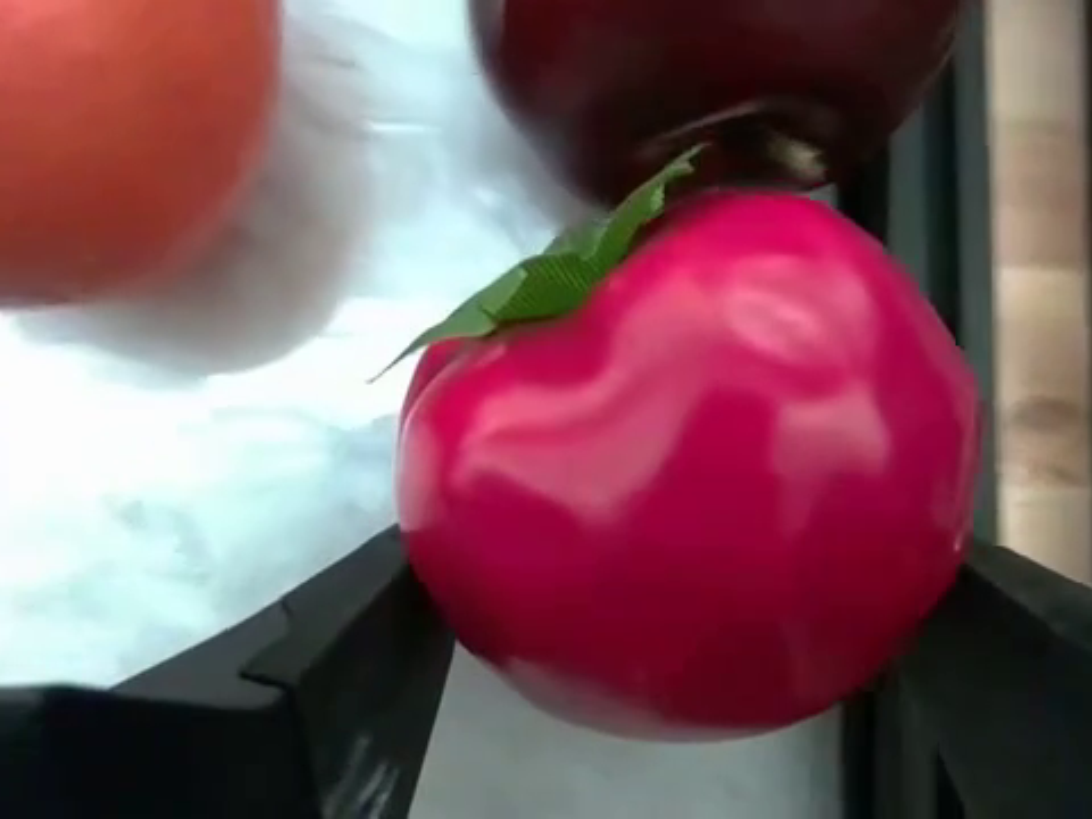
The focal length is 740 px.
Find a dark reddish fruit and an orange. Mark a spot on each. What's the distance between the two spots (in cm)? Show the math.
Dark reddish fruit: at (629, 78), depth: about 9.2 cm
Orange: at (69, 114), depth: about 7.9 cm
Offset in the image plane: about 6.2 cm
Depth offset = 9.2 - 7.9 = 1.3 cm
Straight-line distance = sqrt(offset in the image plane^2 + depth offset^2) = sqrt(6.2^2 + 1.3^2) = 6.3 cm
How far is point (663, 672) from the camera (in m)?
0.074
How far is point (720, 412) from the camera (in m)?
0.069
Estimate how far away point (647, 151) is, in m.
0.100
